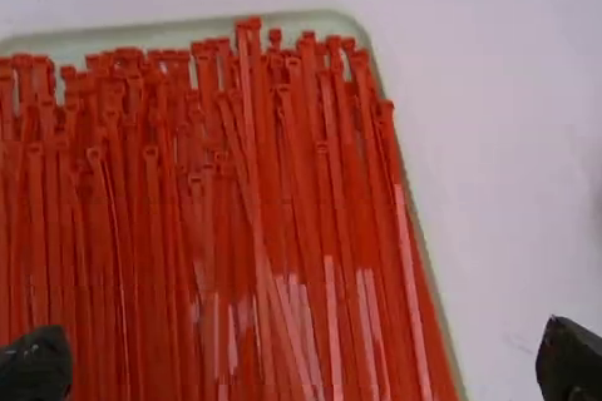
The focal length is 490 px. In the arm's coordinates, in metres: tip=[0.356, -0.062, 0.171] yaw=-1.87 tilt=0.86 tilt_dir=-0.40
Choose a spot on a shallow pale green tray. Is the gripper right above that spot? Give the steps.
Shallow pale green tray: pixel (167, 26)
Going straight down, the gripper lands at: (263, 363)
Offset right in the picture ≈ -0.074 m
Offset up in the picture ≈ 0.215 m
Picture right, in the arm's axes = (cos(yaw), sin(yaw)) = (cos(-1.87), sin(-1.87)) = (-0.295, -0.956)
Picture up, in the arm's axes = (-sin(yaw), cos(yaw)) = (0.956, -0.295)
Move = offset right * picture right + offset up * picture up = -0.074 * (-0.295, -0.956) + 0.215 * (0.956, -0.295) = (0.227, 0.007) m
Target = tip + move = (0.356, -0.062) + (0.227, 0.007) = (0.583, -0.055) m
Length of the move = sqrt(0.227^2 + 0.007^2) = 0.227 m
Lined up (within 0.02 m)? 0.227 >= 0.02, so no
